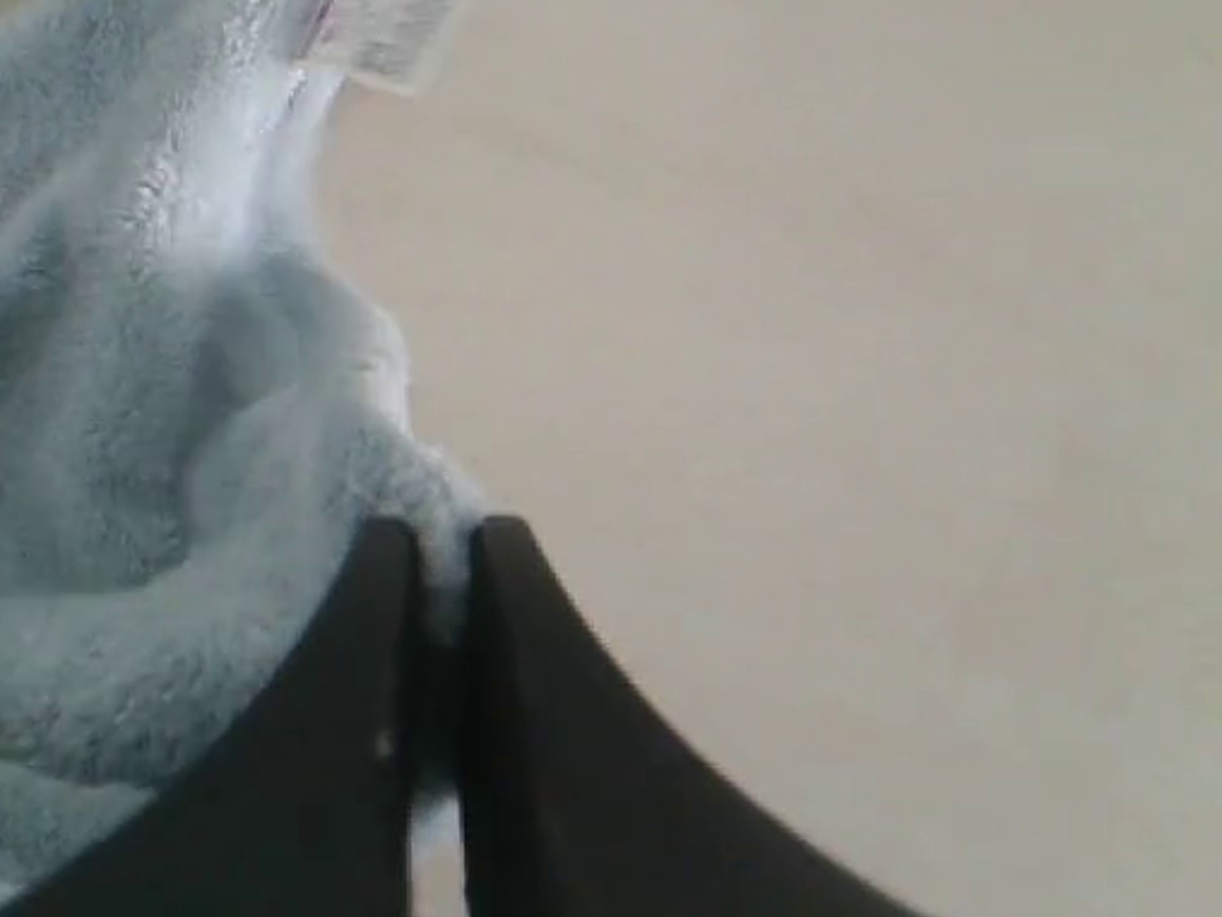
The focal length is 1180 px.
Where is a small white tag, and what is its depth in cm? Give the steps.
Pixel: (386, 25)
Opposite edges: (327, 5), (441, 43)
Span in pixels = √((441 - 327)² + (43 - 5)²) = 120 px
Real span ≈ 3.4 cm
Depth = focal length · real span / span in pixels = 1180 · 3.4 / 120 = 33.4 cm
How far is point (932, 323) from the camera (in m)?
0.34
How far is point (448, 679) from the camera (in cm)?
11.1
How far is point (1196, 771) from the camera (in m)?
0.33
